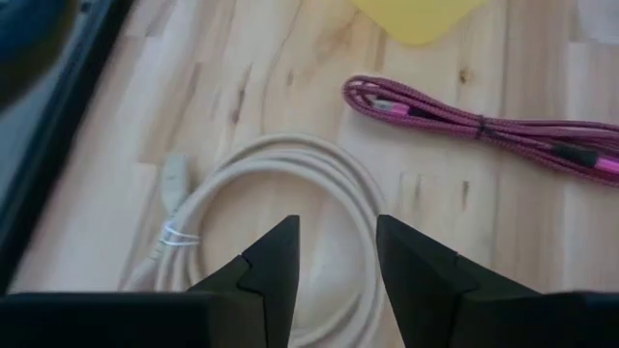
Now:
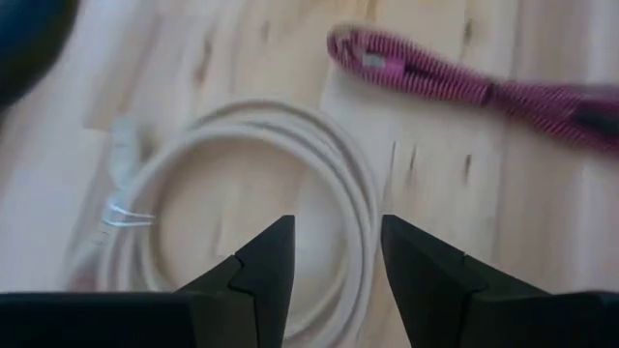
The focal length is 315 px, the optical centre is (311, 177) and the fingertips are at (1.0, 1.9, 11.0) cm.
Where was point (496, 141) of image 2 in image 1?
[490, 170]
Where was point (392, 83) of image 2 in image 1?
[399, 122]
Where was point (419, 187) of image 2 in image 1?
[424, 210]
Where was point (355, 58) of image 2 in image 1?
[367, 102]
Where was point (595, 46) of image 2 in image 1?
[571, 87]
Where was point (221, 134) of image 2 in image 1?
[255, 168]
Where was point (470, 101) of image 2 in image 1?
[466, 136]
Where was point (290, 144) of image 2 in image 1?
[313, 175]
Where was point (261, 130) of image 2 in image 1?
[289, 163]
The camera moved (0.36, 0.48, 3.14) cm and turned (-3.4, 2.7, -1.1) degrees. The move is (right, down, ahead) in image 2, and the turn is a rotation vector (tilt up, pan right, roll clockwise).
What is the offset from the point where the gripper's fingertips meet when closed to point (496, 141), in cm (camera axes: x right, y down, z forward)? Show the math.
Same point in image 1: (490, 170)
Lens distortion: small
With the camera's turn undone = (490, 170) rotated by (3.4, -2.7, 1.1) degrees = (472, 155)
Disparity in x = 472 - 496 = -24 px
Pixels from centre = 472 - 311 = 161 px
Depth = (focal length * move right - pixels from centre * move ahead) / disparity = (315 * 0.36 - 161 * 3.14) / (-24) = (113.4 - 505.54) / (-24) = -392.14 / (-24) = 16.3 cm
Right of the camera = (x - centre x) * depth / focal length = (496 - 311) * 16.3 / 315 = 9.6 cm
Down from the camera = (y - centre y) * depth / focal length = (141 - 177) * 16.3 / 315 = -1.9 cm
Offset = (right, down, depth) - fingertips = (9.6, -1.9, 16.3) - (1.0, 1.9, 11.0) = (8.6, -3.8, 5.3) cm
Would closing now pinch that exact spot? no
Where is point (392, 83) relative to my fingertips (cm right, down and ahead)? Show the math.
Same point in image 1: (399, 122)
Lens distortion: small
With the camera's turn undone = (399, 122) rotated by (3.4, -2.7, 1.1) degrees = (385, 105)
Disparity in y = 105 - 83 = 22 px
Pixels from centre = 105 - 177 = -72 px
Depth = (focal length * move down - pixels from centre * move ahead) / disparity = (315 * 0.48 - (-72) * 3.14) / 22 = (151.2 - (-226.08)) / 22 = 377.28 / 22 = 17.1 cm
Right of the camera = (x - centre x) * depth / focal length = (392 - 311) * 17.1 / 315 = 4.4 cm
Down from the camera = (y - centre y) * depth / focal length = (83 - 177) * 17.1 / 315 = -5.1 cm
Offset = (right, down, depth) - fingertips = (4.4, -5.1, 17.1) - (1.0, 1.9, 11.0) = (3.4, -7.0, 6.1) cm
Would closing now pinch that exact spot? no
